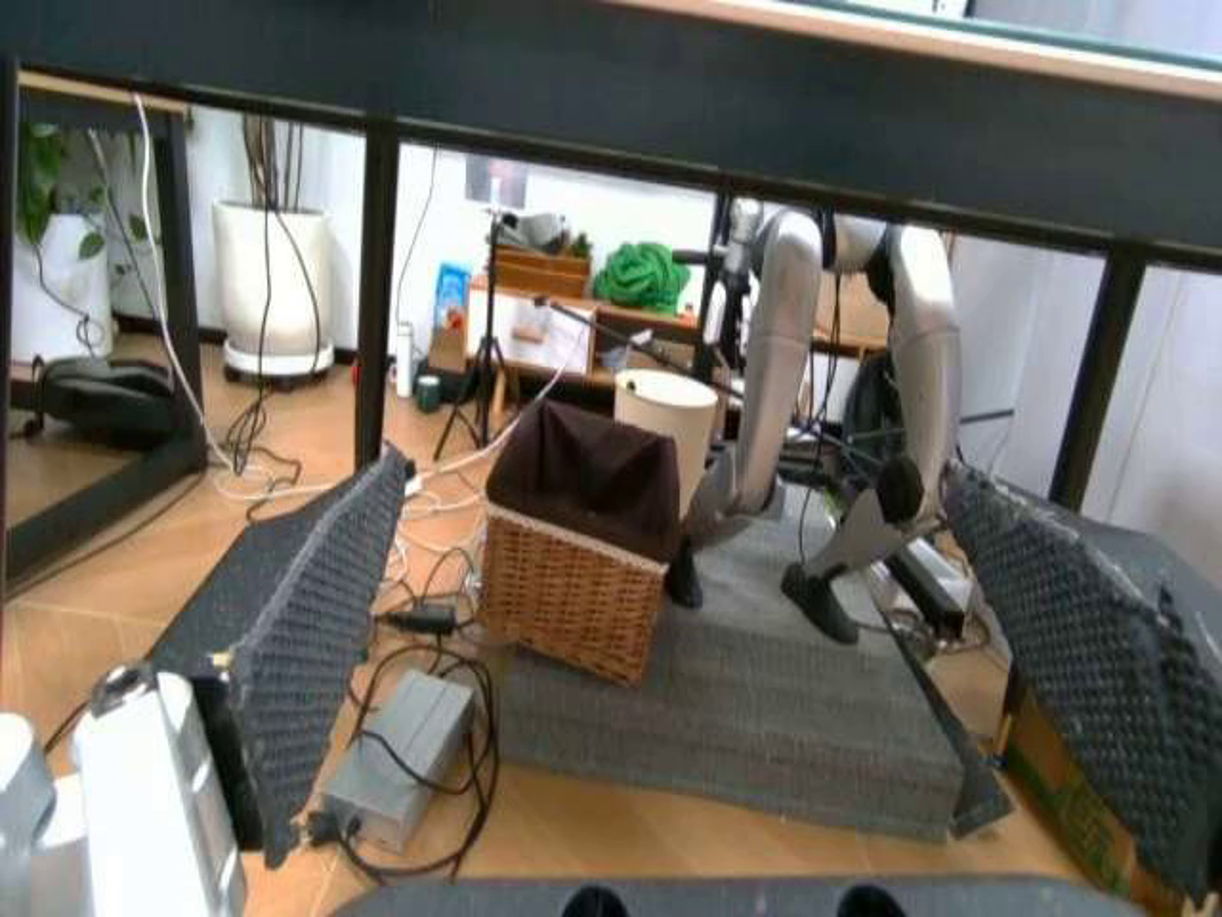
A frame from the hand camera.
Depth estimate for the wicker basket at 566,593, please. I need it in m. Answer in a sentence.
The range from the camera to the wicker basket at 566,593 is 1.027 meters.

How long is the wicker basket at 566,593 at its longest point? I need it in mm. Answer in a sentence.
The estimate for the length of the wicker basket at 566,593 is 289 millimeters.

